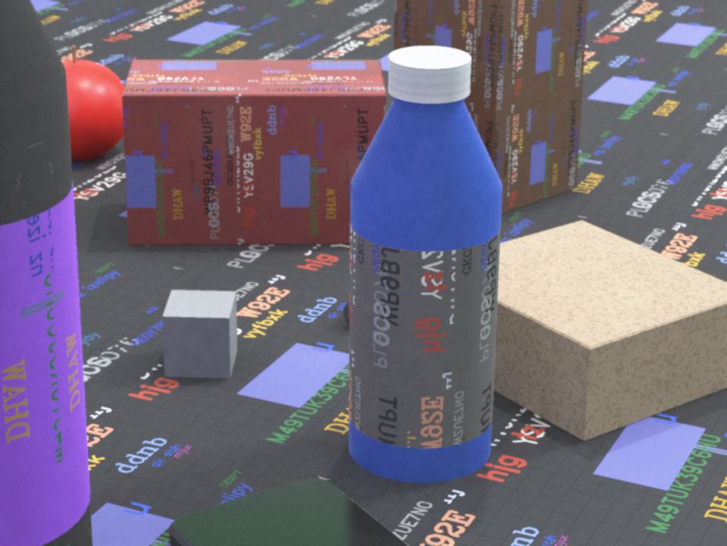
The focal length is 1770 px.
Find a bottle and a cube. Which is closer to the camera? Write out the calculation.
Bottle: pixel (424, 279), depth ≈ 64.8 cm
Cube: pixel (200, 334), depth ≈ 75.6 cm
Compare the depths: 64.8 < 75.6
Answer: bottle
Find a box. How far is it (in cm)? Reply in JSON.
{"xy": [604, 330], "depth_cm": 71.2}
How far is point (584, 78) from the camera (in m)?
1.189
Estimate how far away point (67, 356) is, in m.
0.551
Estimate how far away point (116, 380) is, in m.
0.760
